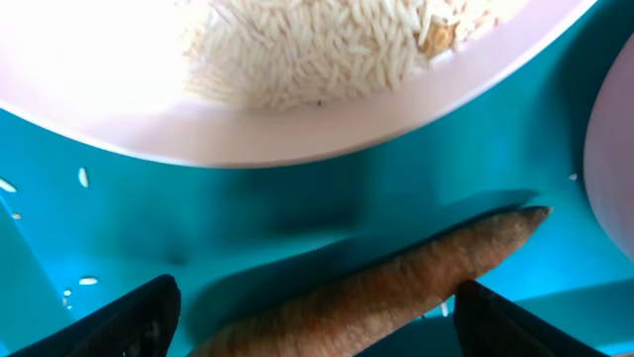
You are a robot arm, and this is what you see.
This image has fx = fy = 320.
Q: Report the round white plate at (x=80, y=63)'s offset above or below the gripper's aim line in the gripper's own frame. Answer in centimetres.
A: Up 6.3 cm.
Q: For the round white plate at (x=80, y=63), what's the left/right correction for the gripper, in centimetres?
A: Left 5.9 cm.
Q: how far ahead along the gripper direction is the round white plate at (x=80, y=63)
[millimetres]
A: Approx. 14 mm.
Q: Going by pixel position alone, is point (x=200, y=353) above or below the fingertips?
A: Below.
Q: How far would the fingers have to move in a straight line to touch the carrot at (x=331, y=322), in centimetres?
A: Approx. 1.2 cm.
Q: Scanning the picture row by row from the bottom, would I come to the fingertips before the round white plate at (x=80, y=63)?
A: Yes.
